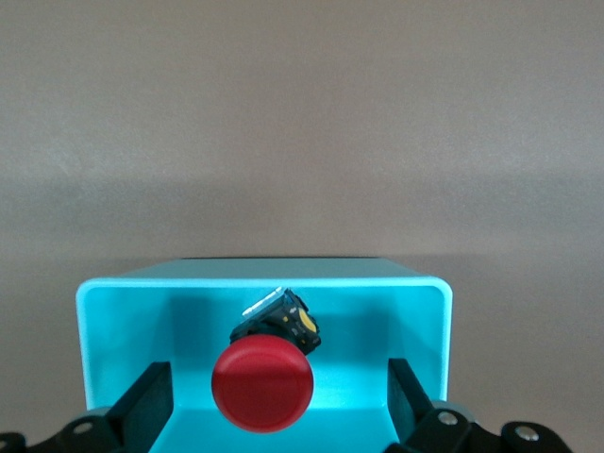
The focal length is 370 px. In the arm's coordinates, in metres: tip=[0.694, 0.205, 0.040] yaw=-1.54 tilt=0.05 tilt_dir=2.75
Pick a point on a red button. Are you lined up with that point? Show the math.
Red button: at (262, 382)
Where the gripper would land: (281, 368)
Error right in the image ≈ -0.006 m
Error up in the image ≈ 0.005 m (as if seen from straight overhead; perspective puts the point's pixel below the landing spot)
Image right, in the arm's axes = (cos(yaw), sin(yaw)) = (cos(-1.54), sin(-1.54)) = (0.031, -1.000)
Image up, in the arm's axes = (-sin(yaw), cos(yaw)) = (1.000, 0.031)
Move = error right · image right + error up · image up = -0.006 · (0.031, -1.000) + 0.005 · (1.000, 0.031) = (0.005, 0.006) m
Goal = tip + move = (0.694, 0.205) + (0.005, 0.006) = (0.699, 0.211) m
Distance to move = √(0.005² + 0.006²) = 0.008 m
Lined up (within 0.02 m)? 0.008 < 0.02, so yes
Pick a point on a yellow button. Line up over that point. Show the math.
Yellow button: at (305, 318)
Where the gripper would land: (281, 368)
Error right in the image ≈ 0.010 m
Error up in the image ≈ 0.016 m
Image right, in the arm's axes = (cos(yaw), sin(yaw)) = (cos(-1.54), sin(-1.54)) = (0.031, -1.000)
Image up, in the arm's axes = (-sin(yaw), cos(yaw)) = (1.000, 0.031)
Move = error right · image right + error up · image up = 0.010 · (0.031, -1.000) + 0.016 · (1.000, 0.031) = (0.016, -0.010) m
Goal = tip + move = (0.694, 0.205) + (0.016, -0.010) = (0.710, 0.195) m
Distance to move = √(0.016² + (-0.010)²) = 0.019 m
Lined up to begin with (within 0.02 m)? 0.019 < 0.02, so yes
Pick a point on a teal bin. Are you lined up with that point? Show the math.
Teal bin: at (173, 311)
Where the gripper would land: (281, 368)
Error right in the image ≈ -0.071 m
Error up in the image ≈ 0.006 m
Image right, in the arm's axes = (cos(yaw), sin(yaw)) = (cos(-1.54), sin(-1.54)) = (0.031, -1.000)
Image up, in the arm's axes = (-sin(yaw), cos(yaw)) = (1.000, 0.031)
Move = error right · image right + error up · image up = -0.071 · (0.031, -1.000) + 0.006 · (1.000, 0.031) = (0.004, 0.071) m
Goal = tip + move = (0.694, 0.205) + (0.004, 0.071) = (0.698, 0.276) m
Distance to move = √(0.004² + 0.071²) = 0.071 m
Lined up (within 0.02 m)? 0.071 ≥ 0.02, so no
